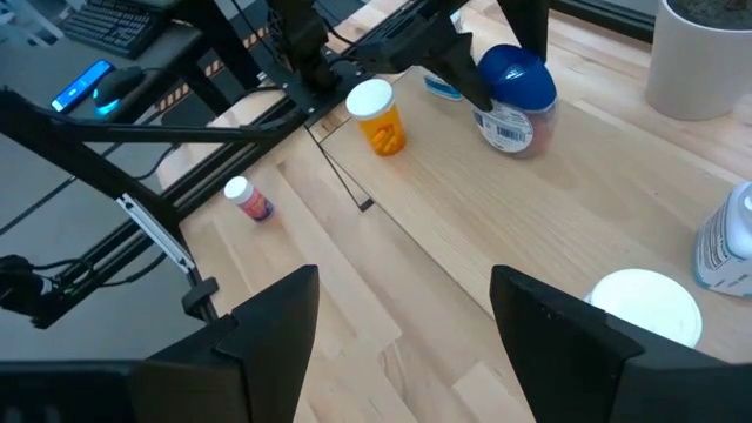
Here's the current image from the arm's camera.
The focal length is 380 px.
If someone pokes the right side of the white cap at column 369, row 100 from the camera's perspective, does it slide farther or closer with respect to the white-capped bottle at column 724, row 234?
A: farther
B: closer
A
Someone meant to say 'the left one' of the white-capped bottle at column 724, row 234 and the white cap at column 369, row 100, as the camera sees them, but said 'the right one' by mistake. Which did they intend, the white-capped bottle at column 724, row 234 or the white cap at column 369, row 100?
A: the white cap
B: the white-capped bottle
A
